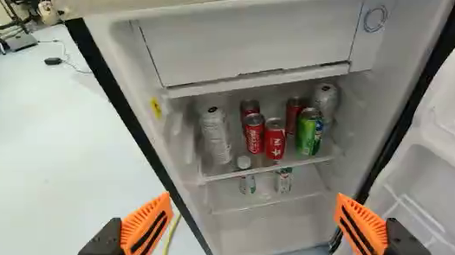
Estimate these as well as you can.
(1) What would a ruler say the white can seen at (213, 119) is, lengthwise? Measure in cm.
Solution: 15.4 centimeters
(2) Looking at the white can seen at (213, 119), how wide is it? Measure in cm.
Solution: 6.2 centimeters
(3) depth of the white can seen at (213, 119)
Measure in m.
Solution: 0.462 meters
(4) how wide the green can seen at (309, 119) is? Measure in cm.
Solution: 6.2 centimeters
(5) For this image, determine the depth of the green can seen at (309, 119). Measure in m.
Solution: 0.487 meters
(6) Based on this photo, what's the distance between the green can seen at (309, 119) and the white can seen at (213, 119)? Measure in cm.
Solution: 22.3 centimeters
